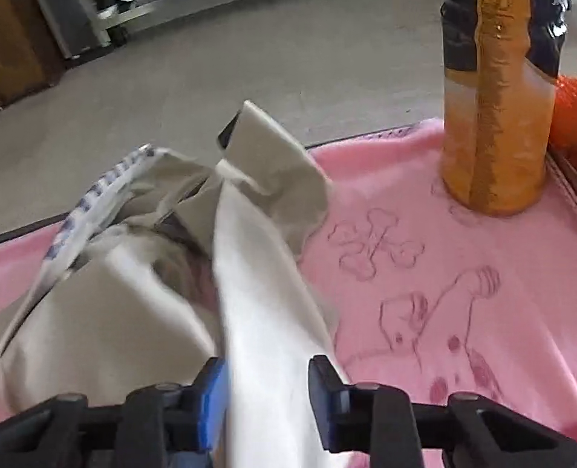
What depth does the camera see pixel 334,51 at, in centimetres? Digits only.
137.6
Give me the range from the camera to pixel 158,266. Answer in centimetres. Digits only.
21.6
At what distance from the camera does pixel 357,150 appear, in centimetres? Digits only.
36.6
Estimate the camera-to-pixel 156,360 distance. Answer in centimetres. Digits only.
17.8
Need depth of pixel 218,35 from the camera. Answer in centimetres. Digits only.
169.4
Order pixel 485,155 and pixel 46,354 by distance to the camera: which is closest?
pixel 46,354
